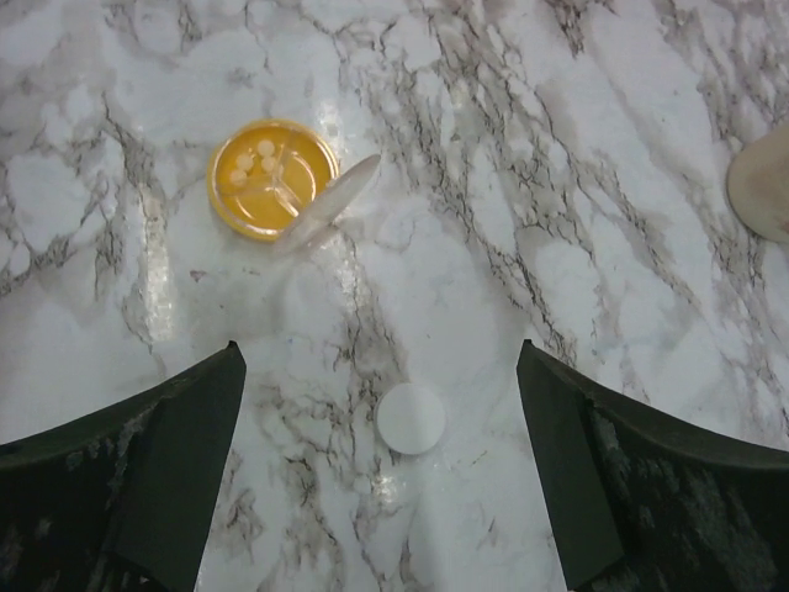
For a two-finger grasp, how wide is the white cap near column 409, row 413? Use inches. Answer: Approx. 1.5 in.
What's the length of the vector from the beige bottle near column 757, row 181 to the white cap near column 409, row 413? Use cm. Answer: Approx. 27.8 cm.
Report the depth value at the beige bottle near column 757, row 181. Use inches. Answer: Approx. 12.6 in.
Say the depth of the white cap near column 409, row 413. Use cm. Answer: Approx. 27.0 cm.
